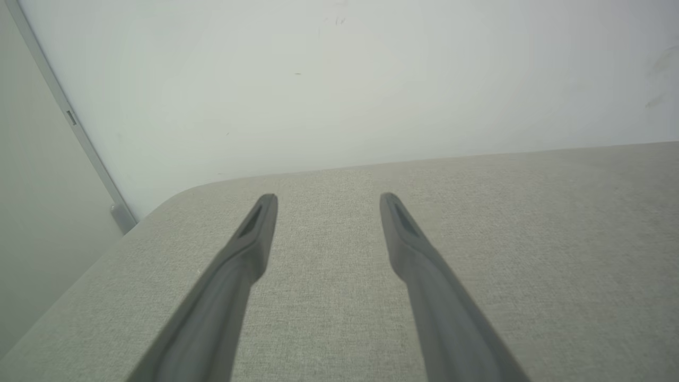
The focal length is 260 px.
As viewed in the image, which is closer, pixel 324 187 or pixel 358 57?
pixel 324 187

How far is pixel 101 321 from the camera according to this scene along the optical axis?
0.825 ft

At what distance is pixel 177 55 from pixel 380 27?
1.526 ft

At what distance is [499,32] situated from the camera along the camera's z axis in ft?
1.769

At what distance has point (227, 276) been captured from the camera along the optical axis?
69 millimetres

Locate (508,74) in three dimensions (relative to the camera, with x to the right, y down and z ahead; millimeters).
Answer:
(388, -246, 578)

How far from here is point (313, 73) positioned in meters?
0.598

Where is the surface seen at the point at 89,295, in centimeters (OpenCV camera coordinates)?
(-29.6, 13.5, 29.2)

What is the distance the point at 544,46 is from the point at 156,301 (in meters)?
0.820

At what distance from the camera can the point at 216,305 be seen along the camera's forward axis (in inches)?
2.48

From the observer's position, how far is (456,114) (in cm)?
62.6

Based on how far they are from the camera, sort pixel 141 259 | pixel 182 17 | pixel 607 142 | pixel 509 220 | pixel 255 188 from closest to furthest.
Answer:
pixel 509 220 < pixel 141 259 < pixel 255 188 < pixel 182 17 < pixel 607 142

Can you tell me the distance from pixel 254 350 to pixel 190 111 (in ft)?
2.075

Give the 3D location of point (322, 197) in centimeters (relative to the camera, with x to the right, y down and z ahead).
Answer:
(-2.5, 2.3, 39.8)

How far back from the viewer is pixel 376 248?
283mm

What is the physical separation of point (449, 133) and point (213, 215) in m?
0.561

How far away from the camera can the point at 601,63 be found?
1.820 ft

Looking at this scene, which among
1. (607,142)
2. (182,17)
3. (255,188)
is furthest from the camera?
(607,142)

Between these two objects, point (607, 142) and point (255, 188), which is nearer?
point (255, 188)

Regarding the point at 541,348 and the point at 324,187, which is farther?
the point at 324,187

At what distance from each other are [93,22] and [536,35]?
98.2cm

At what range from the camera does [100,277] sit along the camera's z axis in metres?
0.320

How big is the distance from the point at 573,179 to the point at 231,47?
2.243 ft
